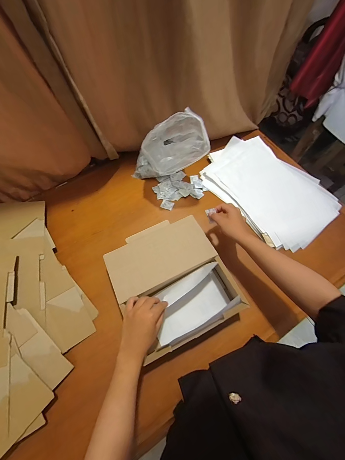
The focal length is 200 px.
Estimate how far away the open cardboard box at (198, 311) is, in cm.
52.4
